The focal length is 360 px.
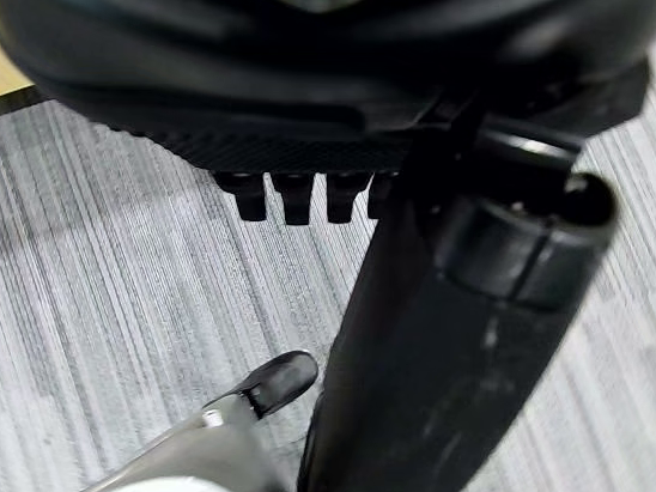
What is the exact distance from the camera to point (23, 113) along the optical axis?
0.605 m

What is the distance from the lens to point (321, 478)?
80mm

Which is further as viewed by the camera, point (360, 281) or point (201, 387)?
point (201, 387)

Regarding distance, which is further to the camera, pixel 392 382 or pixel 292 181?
pixel 292 181

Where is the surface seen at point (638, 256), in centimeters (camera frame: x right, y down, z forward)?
(56.0, 2.0, 65.6)

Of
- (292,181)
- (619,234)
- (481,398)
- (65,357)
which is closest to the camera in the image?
(481,398)

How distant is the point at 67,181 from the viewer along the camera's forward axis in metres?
0.593

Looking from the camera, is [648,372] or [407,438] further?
[648,372]

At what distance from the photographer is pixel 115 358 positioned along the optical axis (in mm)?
549

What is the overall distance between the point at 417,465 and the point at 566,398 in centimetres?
69.3

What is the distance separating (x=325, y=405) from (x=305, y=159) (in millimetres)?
53

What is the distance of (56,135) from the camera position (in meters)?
0.604

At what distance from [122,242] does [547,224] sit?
2.113ft

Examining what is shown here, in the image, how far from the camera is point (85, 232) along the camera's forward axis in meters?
0.581

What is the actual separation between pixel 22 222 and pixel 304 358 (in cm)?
49.7

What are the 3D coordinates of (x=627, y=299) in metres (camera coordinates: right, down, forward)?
(0.531, 0.096, 0.640)

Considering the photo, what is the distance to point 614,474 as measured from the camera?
582mm

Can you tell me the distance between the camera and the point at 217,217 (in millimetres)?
602

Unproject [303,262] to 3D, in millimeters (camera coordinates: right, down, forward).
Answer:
(-39, 28, 599)

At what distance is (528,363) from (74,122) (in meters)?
0.746

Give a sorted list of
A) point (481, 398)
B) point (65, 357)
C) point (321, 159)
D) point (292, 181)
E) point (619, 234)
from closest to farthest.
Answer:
point (481, 398) < point (321, 159) < point (292, 181) < point (65, 357) < point (619, 234)

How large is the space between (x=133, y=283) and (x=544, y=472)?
73.1cm

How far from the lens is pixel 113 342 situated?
55.3cm
